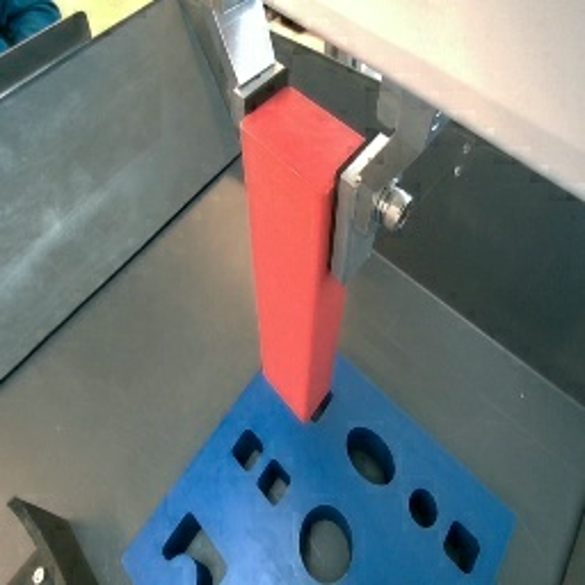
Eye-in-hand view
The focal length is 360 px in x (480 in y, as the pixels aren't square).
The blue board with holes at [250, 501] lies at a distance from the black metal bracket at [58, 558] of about 16.1 centimeters.
